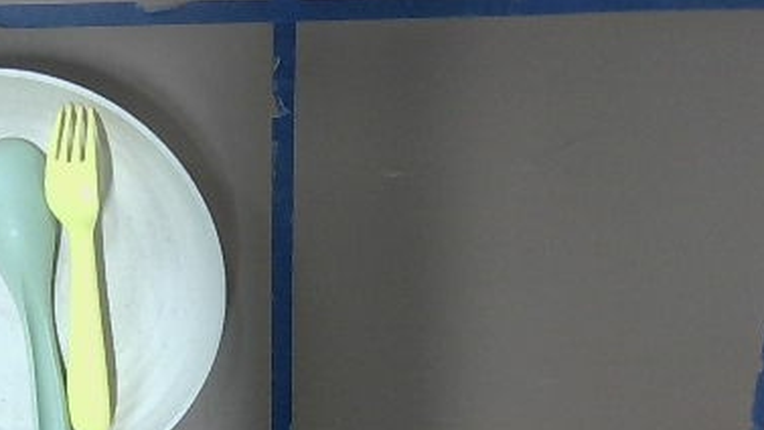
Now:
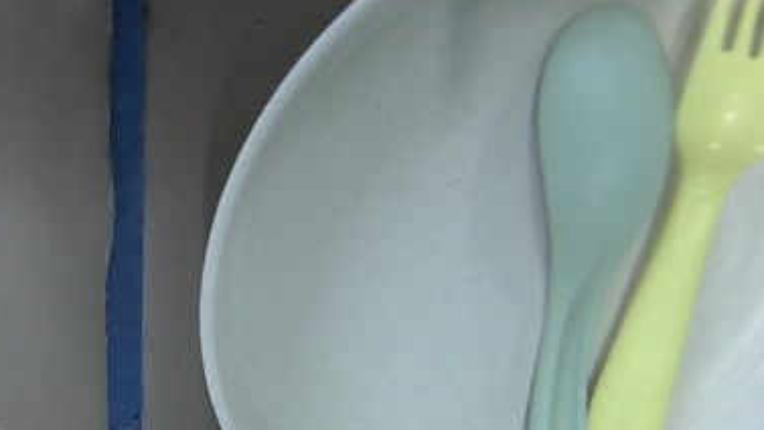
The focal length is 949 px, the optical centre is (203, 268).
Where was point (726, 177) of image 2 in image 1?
[79, 229]
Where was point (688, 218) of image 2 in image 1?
[69, 254]
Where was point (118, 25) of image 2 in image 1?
out of view
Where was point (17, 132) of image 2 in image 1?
out of view
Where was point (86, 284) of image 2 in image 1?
out of view
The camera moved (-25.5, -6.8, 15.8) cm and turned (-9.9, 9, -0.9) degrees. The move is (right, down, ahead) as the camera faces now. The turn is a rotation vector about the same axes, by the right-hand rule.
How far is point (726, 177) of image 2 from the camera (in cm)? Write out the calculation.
Same point in image 1: (79, 229)
Lens distortion: small
With the camera's turn undone = (79, 229) rotated by (9.9, -9, 0.9) degrees = (-80, 54)
Disparity in x = -80 - 726 = -806 px
Pixels from centre = -80 - 203 = -283 px
Depth = (focal length * move right - pixels from centre * move ahead) / disparity = (949 * (-25.5) - (-283) * 15.8) / (-806) = (-24199.5 - (-4471.4)) / (-806) = -19728.1 / (-806) = 24.5 cm
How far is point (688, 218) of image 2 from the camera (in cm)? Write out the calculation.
Same point in image 1: (69, 254)
Lens distortion: small
With the camera's turn undone = (69, 254) rotated by (9.9, -9, 0.9) degrees = (-91, 81)
Disparity in x = -91 - 688 = -779 px
Pixels from centre = -91 - 203 = -294 px
Depth = (focal length * move right - pixels from centre * move ahead) / disparity = (949 * (-25.5) - (-294) * 15.8) / (-779) = (-24199.5 - (-4645.2)) / (-779) = -19554.3 / (-779) = 25.1 cm
